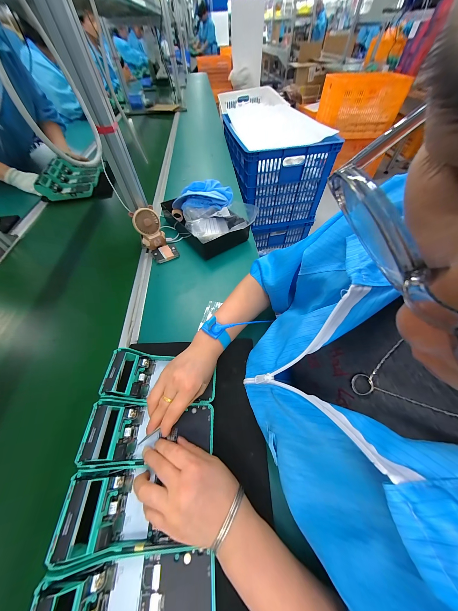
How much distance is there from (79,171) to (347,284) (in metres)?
1.118

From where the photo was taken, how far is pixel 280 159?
88.0 cm

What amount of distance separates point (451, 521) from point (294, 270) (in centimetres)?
25.8

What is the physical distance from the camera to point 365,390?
0.599 feet

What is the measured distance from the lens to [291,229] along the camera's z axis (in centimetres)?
121.0

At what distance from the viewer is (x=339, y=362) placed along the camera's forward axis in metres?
0.213

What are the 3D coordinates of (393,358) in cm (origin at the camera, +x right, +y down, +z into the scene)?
(13.9, 4.5, 16.4)

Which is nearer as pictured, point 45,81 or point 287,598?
point 287,598

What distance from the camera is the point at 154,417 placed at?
0.922 feet

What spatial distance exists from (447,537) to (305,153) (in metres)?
1.147

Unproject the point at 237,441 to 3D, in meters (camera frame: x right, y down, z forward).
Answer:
(0.013, 0.208, 0.296)

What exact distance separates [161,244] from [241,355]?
380 millimetres

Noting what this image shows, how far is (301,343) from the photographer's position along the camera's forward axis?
215mm

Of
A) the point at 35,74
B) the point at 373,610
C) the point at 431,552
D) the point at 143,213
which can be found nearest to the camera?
the point at 431,552

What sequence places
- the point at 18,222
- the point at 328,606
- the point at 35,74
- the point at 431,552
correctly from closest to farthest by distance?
the point at 431,552, the point at 328,606, the point at 18,222, the point at 35,74

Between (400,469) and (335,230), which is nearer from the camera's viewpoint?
(400,469)

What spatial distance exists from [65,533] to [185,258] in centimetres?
50.1

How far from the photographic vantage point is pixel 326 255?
236 millimetres

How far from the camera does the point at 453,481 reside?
4.19 inches

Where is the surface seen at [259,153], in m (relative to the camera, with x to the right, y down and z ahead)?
(0.131, -0.656, 0.834)

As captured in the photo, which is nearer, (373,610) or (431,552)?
(431,552)

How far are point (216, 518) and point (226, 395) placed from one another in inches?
5.68

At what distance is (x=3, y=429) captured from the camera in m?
0.519
